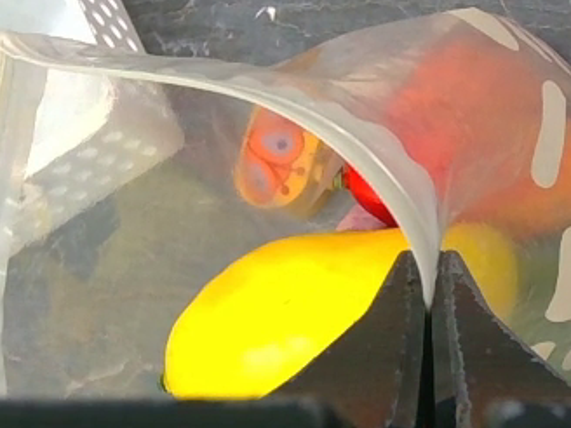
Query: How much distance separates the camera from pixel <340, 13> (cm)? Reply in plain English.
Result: In this image, the depth of pixel <340, 13> is roughly 40.4 centimetres.
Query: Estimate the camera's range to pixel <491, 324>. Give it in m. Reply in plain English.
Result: Along the camera's viewing axis, pixel <491, 324> is 0.100 metres out.
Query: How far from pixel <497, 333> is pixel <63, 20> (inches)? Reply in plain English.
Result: The distance of pixel <63, 20> from pixel <497, 333> is about 16.6 inches.
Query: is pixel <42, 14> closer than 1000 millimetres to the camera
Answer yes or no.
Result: yes
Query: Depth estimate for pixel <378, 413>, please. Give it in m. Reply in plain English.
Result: The range from the camera to pixel <378, 413> is 0.074 metres.
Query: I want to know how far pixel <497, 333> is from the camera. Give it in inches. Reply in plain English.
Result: From the viewpoint of this photo, pixel <497, 333> is 3.8 inches away.
